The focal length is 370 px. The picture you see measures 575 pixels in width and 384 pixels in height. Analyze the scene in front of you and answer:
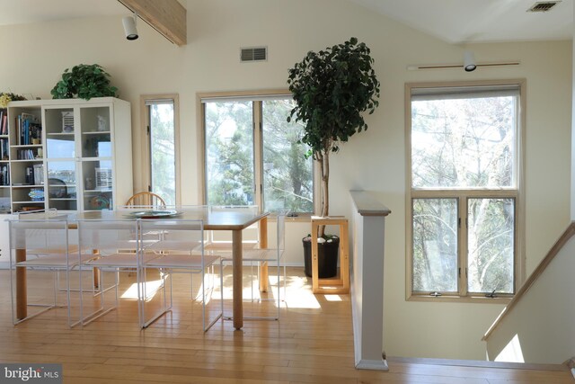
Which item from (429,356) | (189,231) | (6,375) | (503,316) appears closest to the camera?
(6,375)

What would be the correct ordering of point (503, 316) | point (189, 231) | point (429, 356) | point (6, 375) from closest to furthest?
point (6, 375) < point (189, 231) < point (503, 316) < point (429, 356)

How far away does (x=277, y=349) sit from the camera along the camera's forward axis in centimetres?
221

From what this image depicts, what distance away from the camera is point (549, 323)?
2.56m

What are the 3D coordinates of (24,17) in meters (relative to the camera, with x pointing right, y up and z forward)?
(-3.18, 2.11, 4.46)

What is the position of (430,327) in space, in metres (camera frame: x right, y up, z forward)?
(1.59, -1.51, 4.11)

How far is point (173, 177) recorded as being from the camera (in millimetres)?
4473

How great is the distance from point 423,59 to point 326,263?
2429mm

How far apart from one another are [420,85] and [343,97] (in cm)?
113

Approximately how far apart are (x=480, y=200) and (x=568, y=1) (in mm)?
1967

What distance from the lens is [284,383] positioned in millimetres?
1852

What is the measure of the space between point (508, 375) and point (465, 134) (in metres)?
2.77

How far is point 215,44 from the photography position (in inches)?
168

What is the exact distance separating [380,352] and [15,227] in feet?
8.24

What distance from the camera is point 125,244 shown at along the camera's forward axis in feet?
9.21

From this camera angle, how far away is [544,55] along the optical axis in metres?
3.86

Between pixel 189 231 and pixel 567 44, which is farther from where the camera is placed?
pixel 567 44

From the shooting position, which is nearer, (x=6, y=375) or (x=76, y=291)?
(x=6, y=375)

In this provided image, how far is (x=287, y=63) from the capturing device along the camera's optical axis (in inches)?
164

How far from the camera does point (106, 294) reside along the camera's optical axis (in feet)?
10.9

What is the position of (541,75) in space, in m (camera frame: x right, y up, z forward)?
(2.66, 1.22, 3.87)

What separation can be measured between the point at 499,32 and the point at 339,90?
1.82 metres
